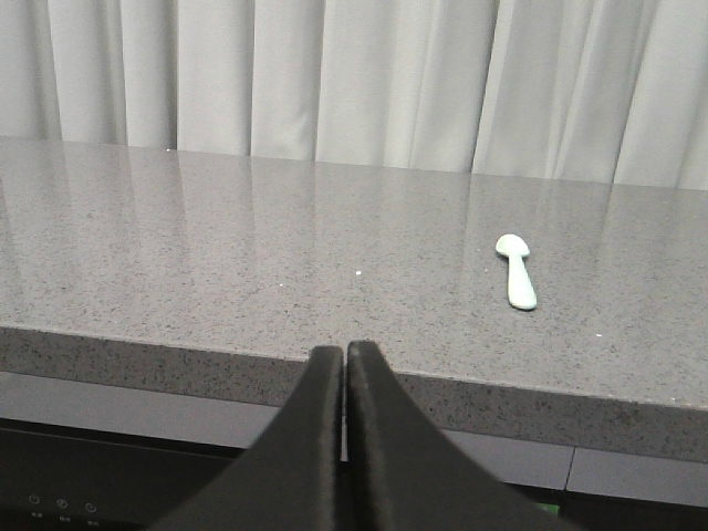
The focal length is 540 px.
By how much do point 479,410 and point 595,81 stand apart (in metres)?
0.694

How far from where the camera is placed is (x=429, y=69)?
890 millimetres

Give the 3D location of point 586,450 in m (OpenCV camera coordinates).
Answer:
(0.162, 0.136, 0.364)

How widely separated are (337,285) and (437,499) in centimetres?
41.5

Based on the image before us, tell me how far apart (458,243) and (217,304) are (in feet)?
0.925

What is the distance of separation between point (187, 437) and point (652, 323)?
36.7cm

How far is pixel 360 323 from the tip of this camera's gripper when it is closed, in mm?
298

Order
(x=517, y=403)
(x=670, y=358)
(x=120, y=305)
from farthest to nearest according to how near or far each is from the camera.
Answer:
1. (x=120, y=305)
2. (x=670, y=358)
3. (x=517, y=403)

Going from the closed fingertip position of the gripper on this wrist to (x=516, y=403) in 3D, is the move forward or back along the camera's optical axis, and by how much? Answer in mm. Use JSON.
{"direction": "forward", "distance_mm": 231}

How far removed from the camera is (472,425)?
0.363m

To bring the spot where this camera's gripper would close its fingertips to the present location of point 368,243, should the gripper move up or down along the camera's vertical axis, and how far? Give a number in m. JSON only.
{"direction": "up", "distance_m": 0.029}

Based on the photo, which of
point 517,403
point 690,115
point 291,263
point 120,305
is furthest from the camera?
point 690,115

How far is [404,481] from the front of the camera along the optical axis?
0.069 m

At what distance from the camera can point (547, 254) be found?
0.575 meters

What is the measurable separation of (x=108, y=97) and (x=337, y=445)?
3.602ft

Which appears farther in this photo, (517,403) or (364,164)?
(364,164)

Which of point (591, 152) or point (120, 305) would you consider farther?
point (591, 152)

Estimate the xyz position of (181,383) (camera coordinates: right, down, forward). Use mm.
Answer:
(-109, 98, 387)

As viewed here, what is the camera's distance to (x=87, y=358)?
39.2 cm

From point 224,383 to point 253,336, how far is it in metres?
0.037

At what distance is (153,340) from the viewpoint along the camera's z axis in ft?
1.252

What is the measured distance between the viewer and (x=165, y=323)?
1.322ft

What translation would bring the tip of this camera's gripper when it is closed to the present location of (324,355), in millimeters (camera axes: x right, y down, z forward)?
(-3, -7, -8)

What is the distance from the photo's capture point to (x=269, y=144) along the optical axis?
3.205ft

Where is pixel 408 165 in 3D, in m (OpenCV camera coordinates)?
(0.122, -0.135, 0.957)

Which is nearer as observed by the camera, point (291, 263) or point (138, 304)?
point (138, 304)

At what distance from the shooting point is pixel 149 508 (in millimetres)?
438
